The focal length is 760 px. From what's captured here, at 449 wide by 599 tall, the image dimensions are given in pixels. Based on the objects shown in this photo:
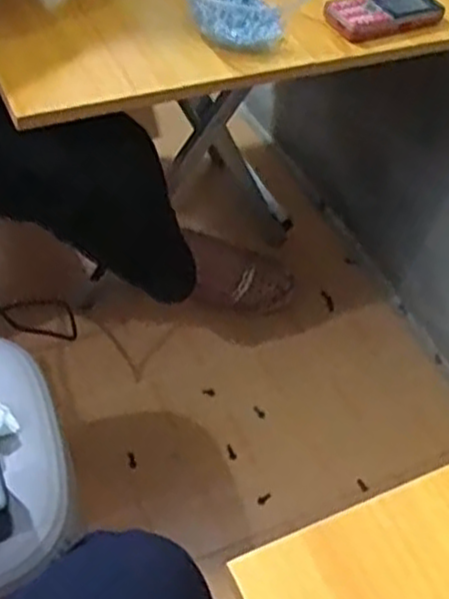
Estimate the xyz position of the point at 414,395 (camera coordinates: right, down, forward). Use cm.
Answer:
(27.2, 13.6, 110.6)

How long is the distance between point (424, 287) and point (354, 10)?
508 millimetres

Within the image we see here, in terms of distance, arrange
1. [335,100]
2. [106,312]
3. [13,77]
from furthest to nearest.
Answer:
[335,100] → [106,312] → [13,77]

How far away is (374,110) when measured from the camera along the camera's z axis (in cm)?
114.0

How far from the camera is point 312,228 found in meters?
1.244

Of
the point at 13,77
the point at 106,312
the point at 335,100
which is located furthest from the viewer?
the point at 335,100

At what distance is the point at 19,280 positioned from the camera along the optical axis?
110.1 cm

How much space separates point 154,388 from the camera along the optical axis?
40.52 inches

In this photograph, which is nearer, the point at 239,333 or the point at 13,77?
the point at 13,77

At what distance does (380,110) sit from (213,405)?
50.2 cm

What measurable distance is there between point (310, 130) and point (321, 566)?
91.9cm

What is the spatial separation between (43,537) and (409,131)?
2.600ft

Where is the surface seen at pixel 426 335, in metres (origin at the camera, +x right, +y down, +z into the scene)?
(0.303, 0.053, 1.155)

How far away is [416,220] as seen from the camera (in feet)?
3.768

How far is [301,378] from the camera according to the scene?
3.490ft

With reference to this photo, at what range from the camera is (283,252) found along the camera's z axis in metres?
1.250

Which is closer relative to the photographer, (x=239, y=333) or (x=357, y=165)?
(x=239, y=333)

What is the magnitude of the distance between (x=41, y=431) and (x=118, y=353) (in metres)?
0.378

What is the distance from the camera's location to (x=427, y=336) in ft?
3.789

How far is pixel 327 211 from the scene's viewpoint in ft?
4.082

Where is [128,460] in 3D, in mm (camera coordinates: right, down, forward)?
(-120, 200, 953)

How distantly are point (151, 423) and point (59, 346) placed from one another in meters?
0.171
